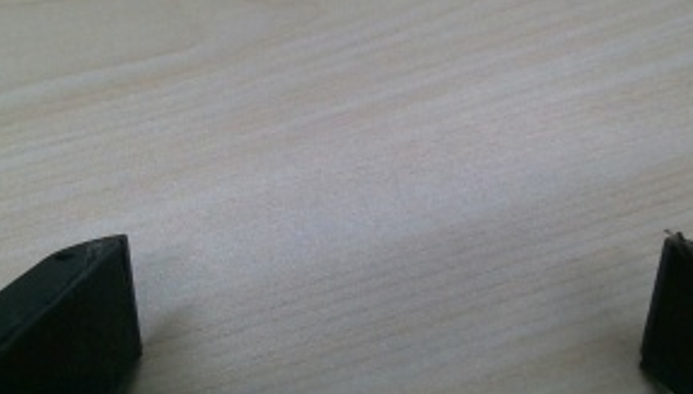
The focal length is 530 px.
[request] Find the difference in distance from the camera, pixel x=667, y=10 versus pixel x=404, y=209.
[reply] Approximately 0.028 meters.
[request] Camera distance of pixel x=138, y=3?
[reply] Approximately 0.143 meters.
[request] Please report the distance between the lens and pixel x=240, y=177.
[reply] Approximately 0.116 meters.
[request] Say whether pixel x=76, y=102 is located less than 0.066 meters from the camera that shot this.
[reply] No.
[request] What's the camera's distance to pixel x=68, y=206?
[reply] Approximately 0.112 meters.
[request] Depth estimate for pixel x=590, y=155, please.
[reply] Approximately 0.117 meters.
